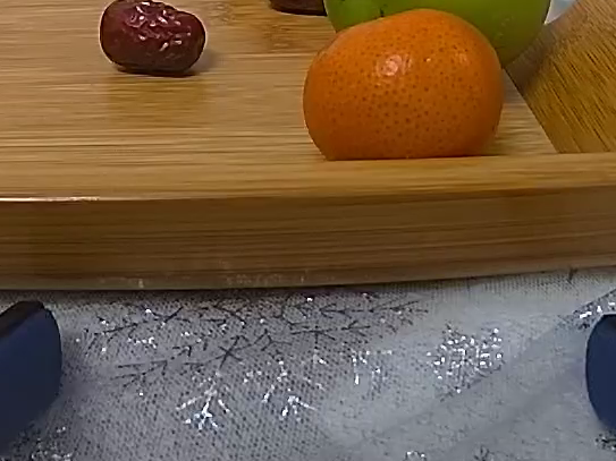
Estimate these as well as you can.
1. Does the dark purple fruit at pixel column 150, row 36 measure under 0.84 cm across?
no
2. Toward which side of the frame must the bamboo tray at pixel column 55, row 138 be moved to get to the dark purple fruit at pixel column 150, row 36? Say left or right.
right
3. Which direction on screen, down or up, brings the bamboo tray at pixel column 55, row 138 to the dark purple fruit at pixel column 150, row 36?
up
